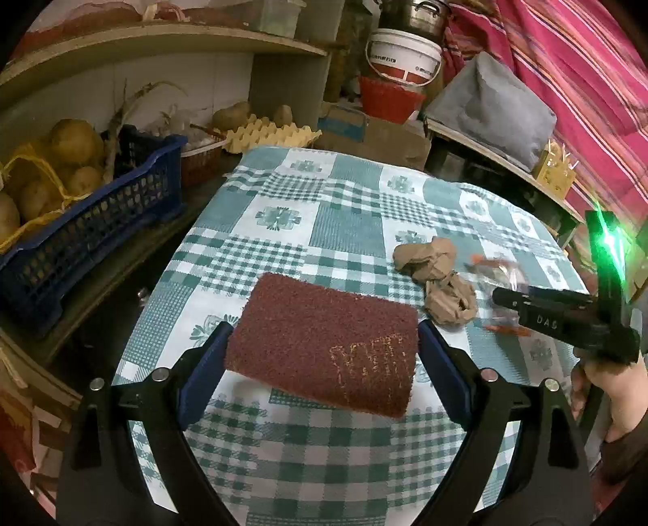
So how far away from us is the red basket at (388, 99) in this picture? A rough figure will do.
Answer: Approximately 65 cm
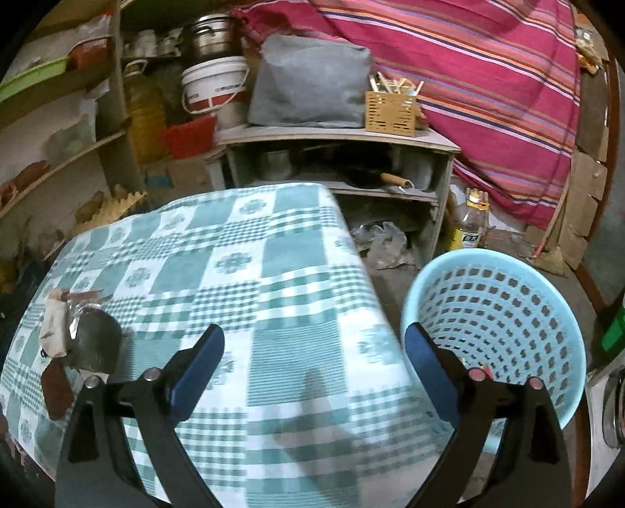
So how far away from us is the light-blue perforated plastic basket at (496, 317) in this picture? A rough figure will do.
Answer: Approximately 28 cm
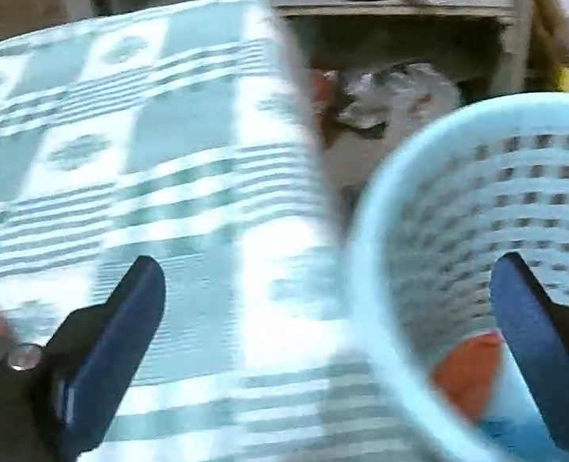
So how far away from us is point (372, 141) in this picture? A rough figure will do.
Answer: Approximately 104 cm
